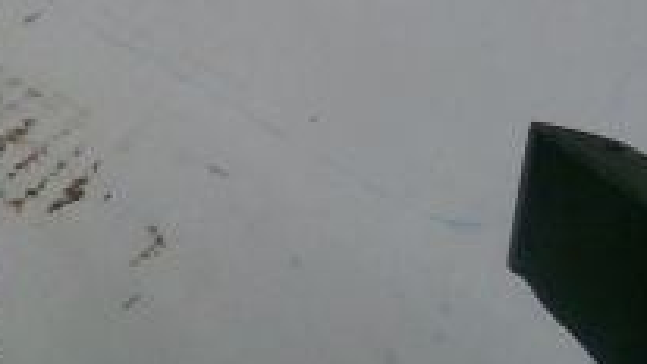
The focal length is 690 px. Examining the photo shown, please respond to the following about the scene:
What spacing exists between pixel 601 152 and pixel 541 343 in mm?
107

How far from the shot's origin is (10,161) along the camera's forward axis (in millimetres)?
211

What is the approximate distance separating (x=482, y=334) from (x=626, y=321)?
10.5cm

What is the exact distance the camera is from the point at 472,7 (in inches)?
10.68

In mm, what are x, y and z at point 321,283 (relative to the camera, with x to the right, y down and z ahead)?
(-1, 28, 194)

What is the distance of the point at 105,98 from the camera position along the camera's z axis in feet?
0.758

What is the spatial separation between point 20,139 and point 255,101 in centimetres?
8.2

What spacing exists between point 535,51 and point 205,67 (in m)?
0.118

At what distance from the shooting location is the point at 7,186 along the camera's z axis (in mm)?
204

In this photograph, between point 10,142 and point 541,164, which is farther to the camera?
point 10,142

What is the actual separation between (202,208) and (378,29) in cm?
10.3

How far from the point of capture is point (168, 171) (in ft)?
0.701

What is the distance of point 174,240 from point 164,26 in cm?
9.9

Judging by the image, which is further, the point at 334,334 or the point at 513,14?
the point at 513,14

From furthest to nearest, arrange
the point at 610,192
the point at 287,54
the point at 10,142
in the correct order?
1. the point at 287,54
2. the point at 10,142
3. the point at 610,192

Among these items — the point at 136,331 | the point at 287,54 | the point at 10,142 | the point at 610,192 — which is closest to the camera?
the point at 610,192

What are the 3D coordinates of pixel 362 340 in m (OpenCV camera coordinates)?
(0.009, 0.040, 0.185)

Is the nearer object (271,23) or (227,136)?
(227,136)

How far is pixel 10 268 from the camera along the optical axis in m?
0.187

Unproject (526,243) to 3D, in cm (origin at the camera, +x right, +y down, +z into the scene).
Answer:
(2.8, 0.8, 10.6)

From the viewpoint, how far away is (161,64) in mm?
243

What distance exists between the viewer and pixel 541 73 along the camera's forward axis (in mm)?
251

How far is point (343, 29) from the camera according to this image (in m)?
0.261
